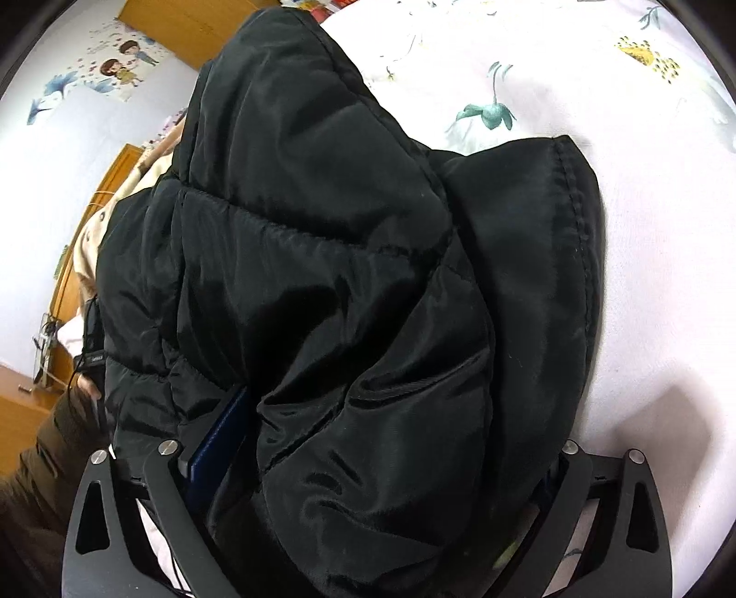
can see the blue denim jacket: No.
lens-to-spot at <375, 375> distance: 2.8 inches.
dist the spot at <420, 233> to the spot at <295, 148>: 1.9 inches.
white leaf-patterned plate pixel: Not in the image.
